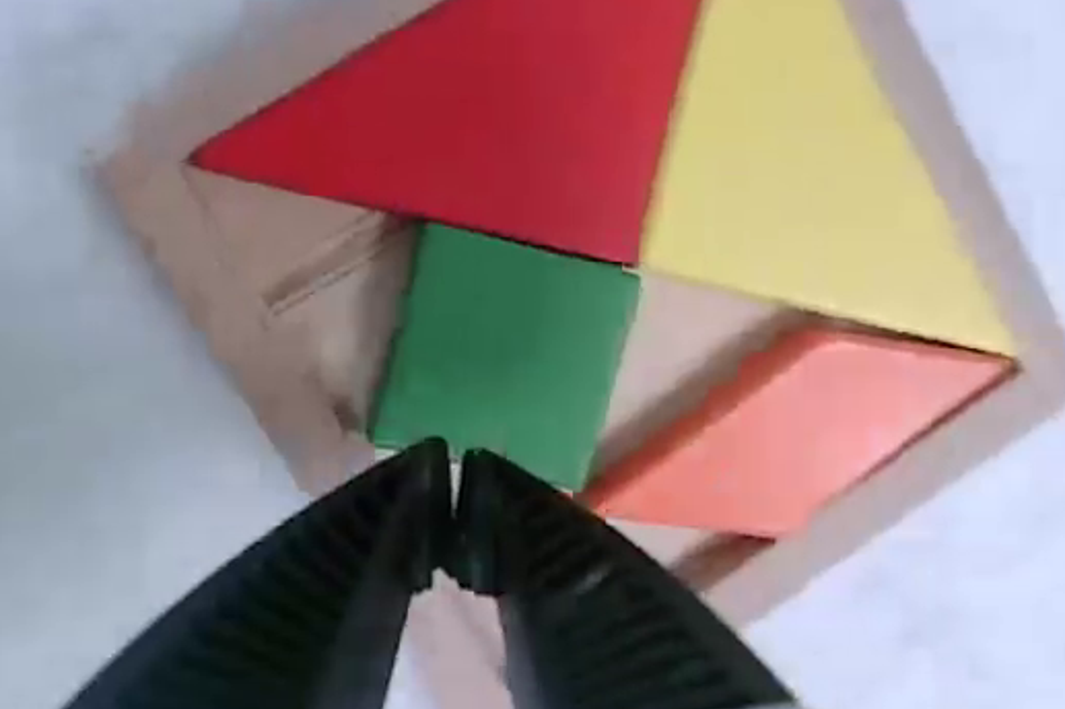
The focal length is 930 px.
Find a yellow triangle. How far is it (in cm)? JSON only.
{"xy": [796, 145], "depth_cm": 14.8}
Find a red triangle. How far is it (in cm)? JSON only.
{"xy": [518, 83], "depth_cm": 14.1}
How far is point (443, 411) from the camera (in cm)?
14.4
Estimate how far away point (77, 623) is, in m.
0.147
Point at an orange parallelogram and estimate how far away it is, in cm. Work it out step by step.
Pixel: (781, 431)
Opposite edges: (744, 359), (842, 492)
Size in pixels = √((842 - 744)² + (492 - 359)²) = 165 px
Physical size ≈ 2.8 cm
Distance = focal length · physical size / size in pixels = 930 · 2.8 / 165 = 15.8 cm
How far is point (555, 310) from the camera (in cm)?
14.5
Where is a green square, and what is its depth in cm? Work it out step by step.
Pixel: (503, 347)
Opposite edges: (398, 333), (613, 382)
Size in pixels = √((613 - 398)² + (382 - 333)²) = 221 px
Physical size ≈ 3.5 cm
Distance = focal length · physical size / size in pixels = 930 · 3.5 / 221 = 14.7 cm
